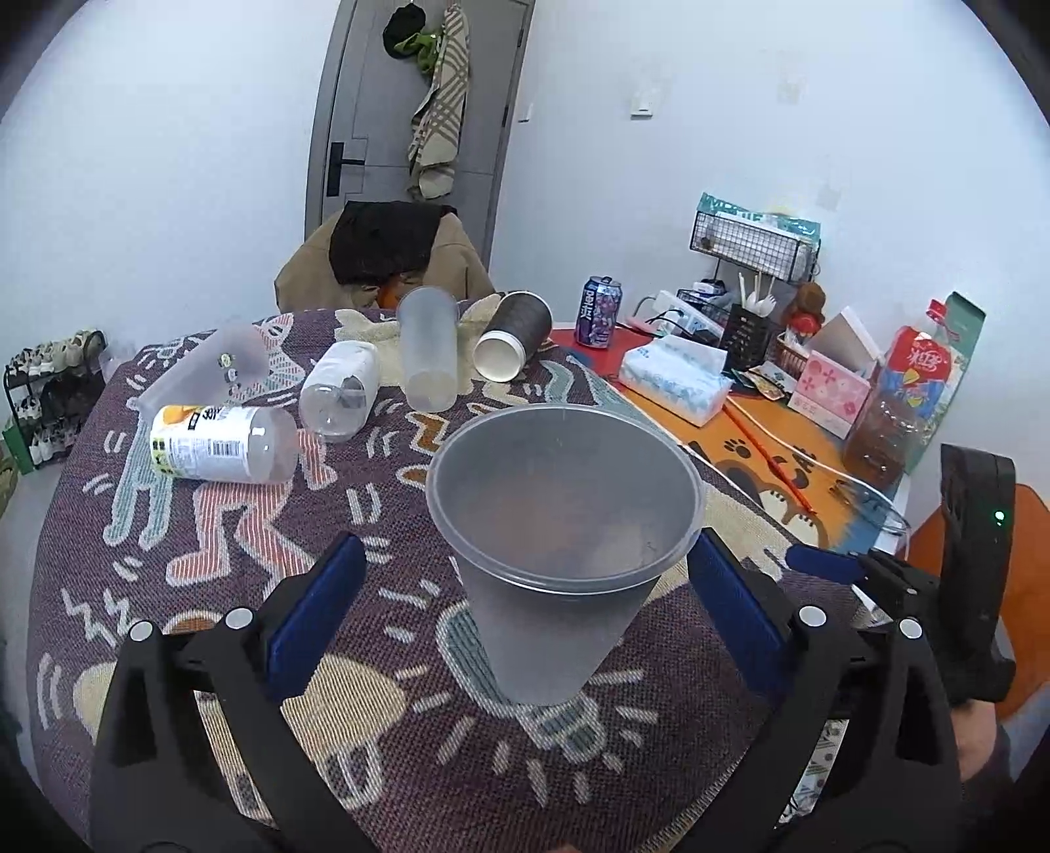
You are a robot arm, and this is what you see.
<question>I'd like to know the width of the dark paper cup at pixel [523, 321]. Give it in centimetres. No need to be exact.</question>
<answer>7 cm.</answer>
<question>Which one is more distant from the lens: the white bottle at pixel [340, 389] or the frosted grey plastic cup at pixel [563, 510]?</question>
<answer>The white bottle.</answer>
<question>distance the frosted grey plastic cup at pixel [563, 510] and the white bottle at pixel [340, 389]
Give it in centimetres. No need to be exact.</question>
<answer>24 cm.</answer>
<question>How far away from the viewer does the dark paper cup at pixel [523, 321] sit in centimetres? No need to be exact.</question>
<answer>51 cm.</answer>
